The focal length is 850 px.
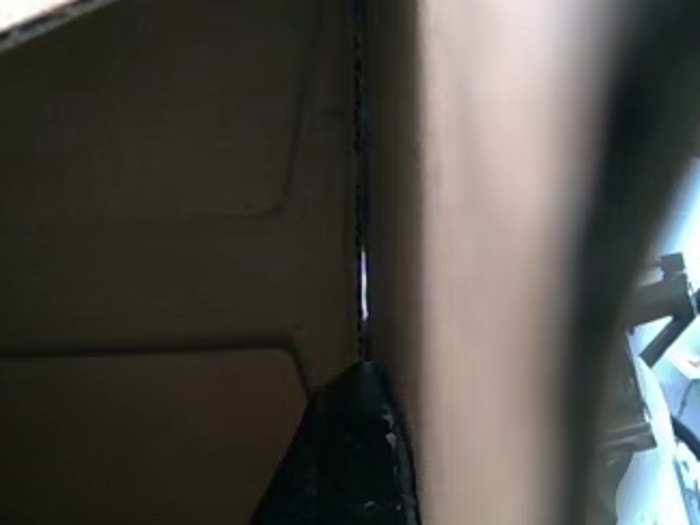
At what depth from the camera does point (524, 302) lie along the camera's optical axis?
53 millimetres

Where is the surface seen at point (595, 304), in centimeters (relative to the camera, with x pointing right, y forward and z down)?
(1.4, 5.0, 0.2)

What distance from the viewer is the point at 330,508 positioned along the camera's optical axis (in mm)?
69

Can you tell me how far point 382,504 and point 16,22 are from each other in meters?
0.045

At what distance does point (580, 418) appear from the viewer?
50 millimetres

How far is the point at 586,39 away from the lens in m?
0.050

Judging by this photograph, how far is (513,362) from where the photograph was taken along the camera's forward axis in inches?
2.15

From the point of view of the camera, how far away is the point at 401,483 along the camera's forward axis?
72mm

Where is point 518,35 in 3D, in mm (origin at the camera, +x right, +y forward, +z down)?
(11, 58, -15)

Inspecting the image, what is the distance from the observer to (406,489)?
7.1cm

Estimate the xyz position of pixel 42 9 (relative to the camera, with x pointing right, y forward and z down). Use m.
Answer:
(-0.019, 0.053, -0.016)

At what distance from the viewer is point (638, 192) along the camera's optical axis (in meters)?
0.048

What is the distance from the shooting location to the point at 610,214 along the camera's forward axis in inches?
1.91
